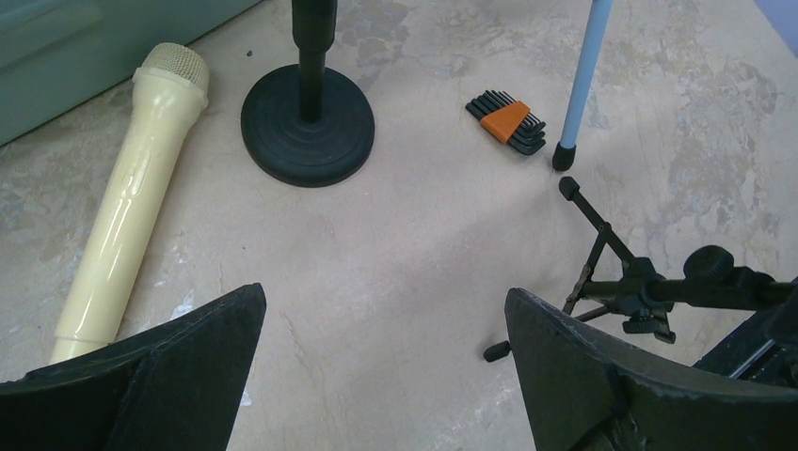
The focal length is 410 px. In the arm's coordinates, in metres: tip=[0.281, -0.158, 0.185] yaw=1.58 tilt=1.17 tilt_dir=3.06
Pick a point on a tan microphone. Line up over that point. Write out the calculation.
Tan microphone: at (170, 79)
Going straight down, the gripper lands at: (346, 330)
Error right in the image ~ -0.136 m
Error up in the image ~ 0.165 m
Image right, in the arm's axes = (cos(yaw), sin(yaw)) = (cos(1.58), sin(1.58)) = (-0.009, 1.000)
Image up, in the arm's axes = (-sin(yaw), cos(yaw)) = (-1.000, -0.009)
Move = error right * image right + error up * image up = -0.136 * (-0.009, 1.000) + 0.165 * (-1.000, -0.009) = (-0.164, -0.137) m
New position = tip + move = (0.281, -0.158) + (-0.164, -0.137) = (0.117, -0.295) m
Distance to move = sqrt((-0.164)**2 + (-0.137)**2) = 0.214 m
Lined up to begin with (within 0.02 m)? 0.214 >= 0.02, so no
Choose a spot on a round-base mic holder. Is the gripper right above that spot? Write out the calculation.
Round-base mic holder: at (311, 154)
Going straight down, the gripper lands at: (346, 330)
Error right in the image ~ -0.036 m
Error up in the image ~ 0.134 m
Image right, in the arm's axes = (cos(yaw), sin(yaw)) = (cos(1.58), sin(1.58)) = (-0.009, 1.000)
Image up, in the arm's axes = (-sin(yaw), cos(yaw)) = (-1.000, -0.009)
Move = error right * image right + error up * image up = -0.036 * (-0.009, 1.000) + 0.134 * (-1.000, -0.009) = (-0.134, -0.037) m
New position = tip + move = (0.281, -0.158) + (-0.134, -0.037) = (0.147, -0.195) m
Distance to move = sqrt((-0.134)**2 + (-0.037)**2) = 0.139 m
Lined up (within 0.02 m)? 0.139 >= 0.02, so no
